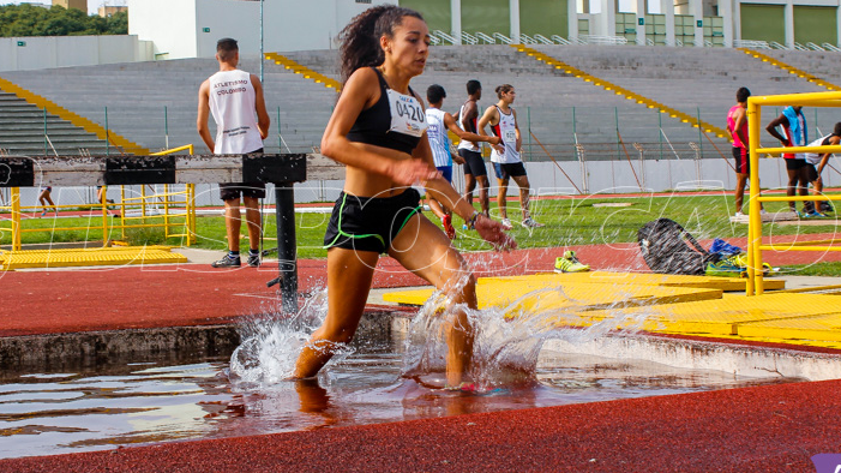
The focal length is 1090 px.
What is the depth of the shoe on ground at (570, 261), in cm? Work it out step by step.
Opposite edges: (554, 268), (590, 268)
True size ≈ 28.8 cm
Size in pixels = 590 − 554 = 36 px
Depth = focal length × true size ÷ size in pixels = 1090 × 28.8 ÷ 36 = 872.0 cm
